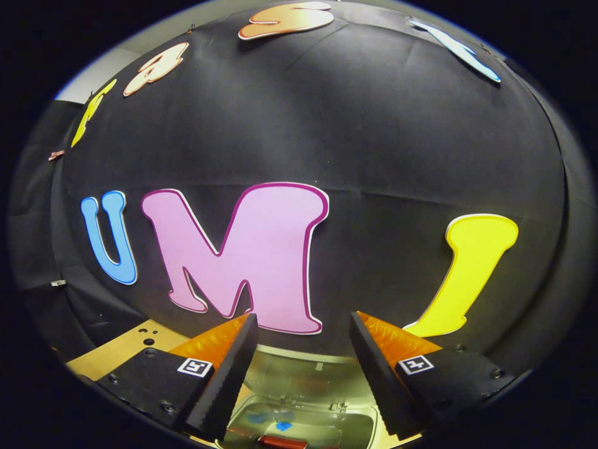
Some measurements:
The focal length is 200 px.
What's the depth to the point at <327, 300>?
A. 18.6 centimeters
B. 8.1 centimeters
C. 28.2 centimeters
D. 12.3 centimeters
C.
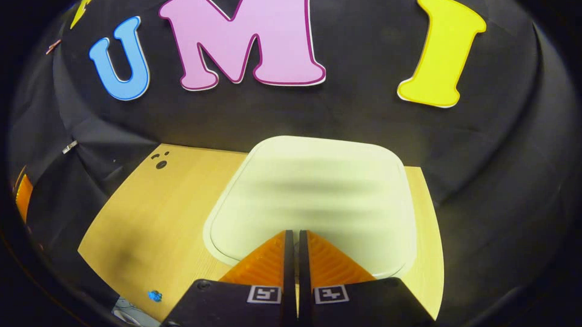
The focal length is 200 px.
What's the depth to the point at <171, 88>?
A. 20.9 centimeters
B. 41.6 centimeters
B.
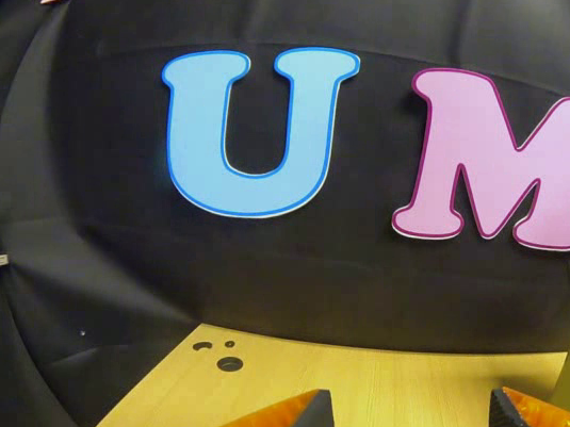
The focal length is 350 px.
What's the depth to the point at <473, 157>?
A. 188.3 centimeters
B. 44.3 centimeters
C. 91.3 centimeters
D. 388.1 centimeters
B.
